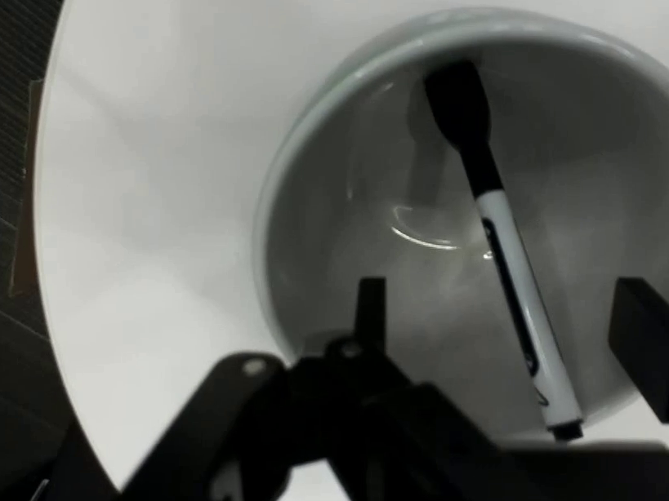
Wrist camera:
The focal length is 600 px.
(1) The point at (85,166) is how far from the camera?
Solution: I'd estimate 236 millimetres.
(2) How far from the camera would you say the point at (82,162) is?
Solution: I'd estimate 236 millimetres.
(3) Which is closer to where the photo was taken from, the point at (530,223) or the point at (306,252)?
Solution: The point at (306,252), by the look of it.
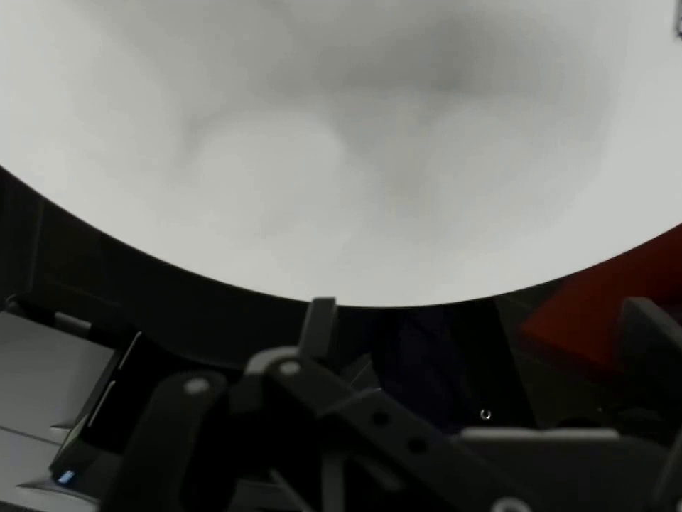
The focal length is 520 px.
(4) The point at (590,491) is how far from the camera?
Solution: I'd estimate 80 millimetres.
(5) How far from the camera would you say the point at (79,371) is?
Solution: I'd estimate 1566 millimetres.
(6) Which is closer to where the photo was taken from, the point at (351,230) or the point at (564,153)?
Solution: The point at (564,153), by the look of it.
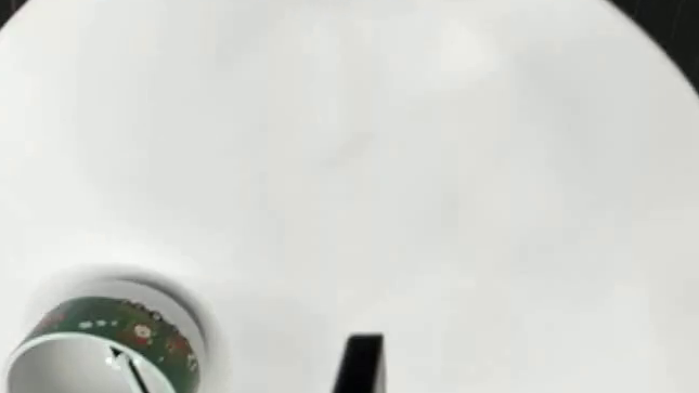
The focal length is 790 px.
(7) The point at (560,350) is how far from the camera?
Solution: I'd estimate 595 millimetres.
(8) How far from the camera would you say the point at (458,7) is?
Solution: I'd estimate 481 millimetres.
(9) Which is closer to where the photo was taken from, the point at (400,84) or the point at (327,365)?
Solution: The point at (400,84), by the look of it.
